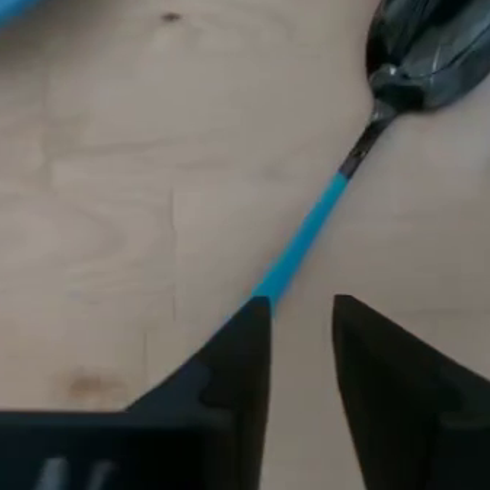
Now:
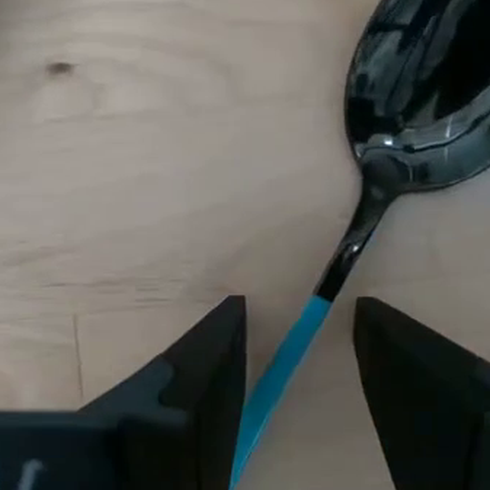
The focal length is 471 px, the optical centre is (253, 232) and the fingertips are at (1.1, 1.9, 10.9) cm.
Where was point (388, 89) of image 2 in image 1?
[398, 32]
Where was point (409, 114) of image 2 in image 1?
[409, 49]
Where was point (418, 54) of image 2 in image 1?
[420, 7]
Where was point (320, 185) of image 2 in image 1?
[343, 104]
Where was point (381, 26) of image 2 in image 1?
out of view
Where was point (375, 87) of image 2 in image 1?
[389, 30]
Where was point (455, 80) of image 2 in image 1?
[443, 25]
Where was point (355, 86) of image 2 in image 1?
[375, 28]
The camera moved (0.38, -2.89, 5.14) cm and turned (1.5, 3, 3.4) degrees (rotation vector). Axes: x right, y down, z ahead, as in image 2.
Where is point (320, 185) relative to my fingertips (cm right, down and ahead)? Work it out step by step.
In image 1: (343, 104)
Lens distortion: small
Corrected for the turn = (343, 104) rotated by (-1.5, -3, -3.4) degrees = (310, 114)
Shift in y = 114 - 185 = -71 px
Pixels from centre = 114 - 232 = -118 px
Depth = (focal length × move down - pixels from centre × move ahead) / shift = (471 × (-2.89) - (-118) × 5.14) / (-71) = (-1361.19 - (-606.52)) / (-71) = -754.67 / (-71) = 10.6 cm
Right of the camera = (x - centre x) × depth / focal length = (320 - 253) × 10.6 / 471 = 1.5 cm
Down from the camera = (y - centre y) × depth / focal length = (185 - 232) × 10.6 / 471 = -1.1 cm
From the fingertips = (right, down, depth) - fingertips = (1.5, -1.1, 10.6) - (1.1, 1.9, 10.9) = (0.4, -3.0, -0.3) cm
If I closed now, would that point be between the fingertips? no
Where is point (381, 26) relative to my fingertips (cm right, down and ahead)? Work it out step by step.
In image 1: out of view, so can't triangulate
Depth by eye ≈ 10.0 cm
Right of the camera = (x - centre x) × depth / focal length = (381 - 253) × 10.0 / 471 = 2.7 cm
Down from the camera = (y - centre y) × depth / focal length = (26 - 232) × 10.0 / 471 = -4.4 cm
From the fingertips = (right, down, depth) - fingertips = (2.7, -4.4, 10.0) - (1.1, 1.9, 10.9) = (1.6, -6.3, -0.9) cm
If I closed now, would that point be between the fingertips? no
